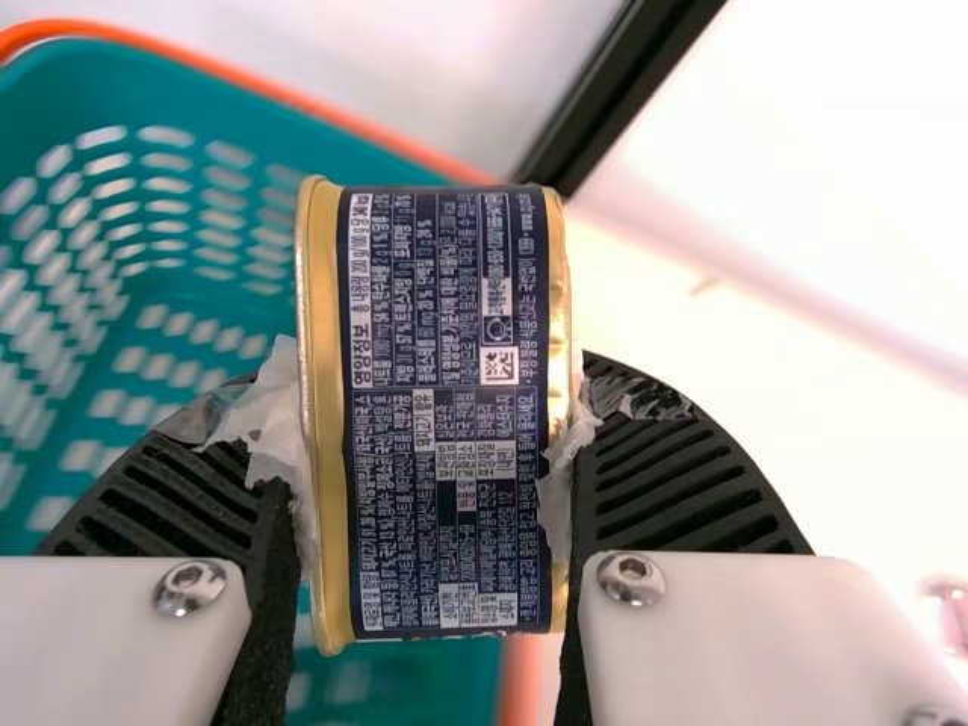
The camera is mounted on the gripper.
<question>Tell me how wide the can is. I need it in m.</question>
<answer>Around 0.046 m.</answer>
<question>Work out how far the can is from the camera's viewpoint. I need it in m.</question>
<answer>Around 0.100 m.</answer>
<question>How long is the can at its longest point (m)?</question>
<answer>Around 0.079 m.</answer>
